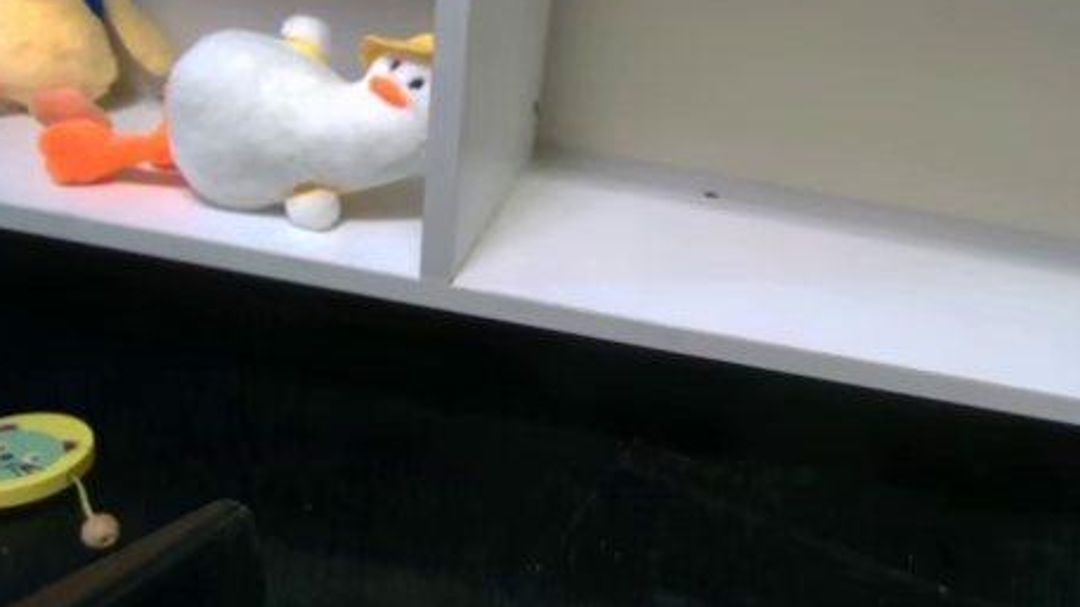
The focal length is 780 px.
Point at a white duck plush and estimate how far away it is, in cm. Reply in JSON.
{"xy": [289, 138], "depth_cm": 31.5}
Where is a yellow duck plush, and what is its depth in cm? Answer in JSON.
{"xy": [43, 10], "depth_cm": 37.9}
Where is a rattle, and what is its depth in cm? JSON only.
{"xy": [15, 459], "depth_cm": 29.2}
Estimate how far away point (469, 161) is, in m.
0.305
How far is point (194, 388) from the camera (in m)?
0.366
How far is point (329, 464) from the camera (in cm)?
33.7
